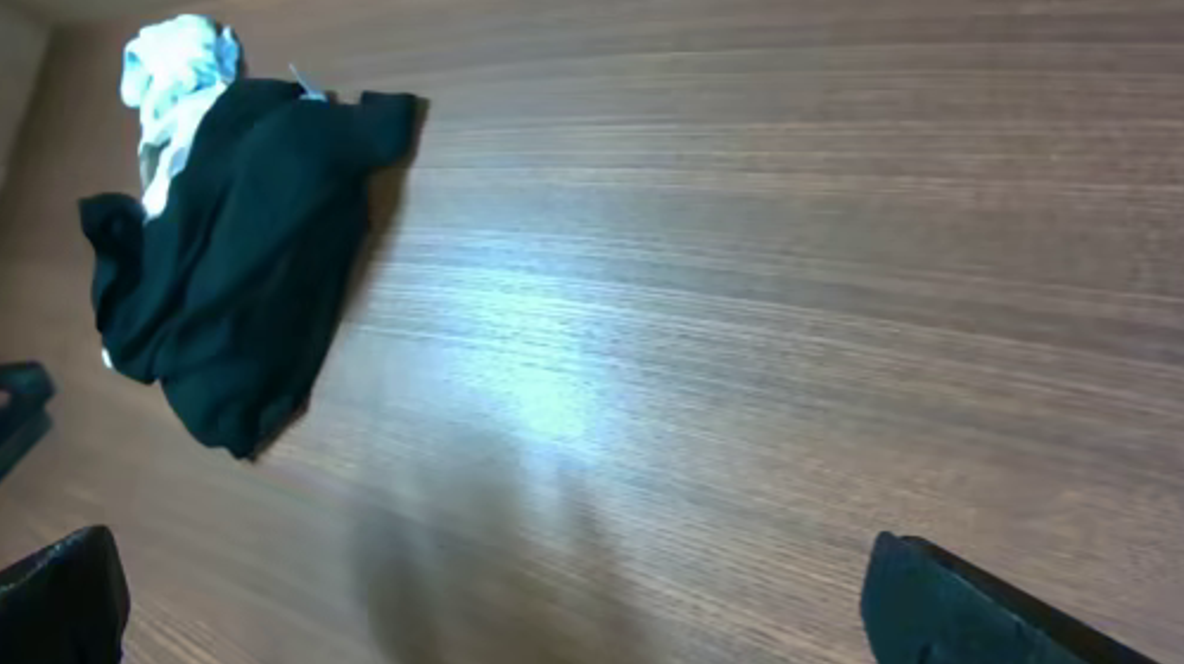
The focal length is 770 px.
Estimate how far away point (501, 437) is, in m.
0.429
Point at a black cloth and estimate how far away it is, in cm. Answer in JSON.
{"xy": [221, 276], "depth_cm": 49.9}
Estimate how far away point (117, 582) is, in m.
0.094
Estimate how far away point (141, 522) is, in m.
0.585
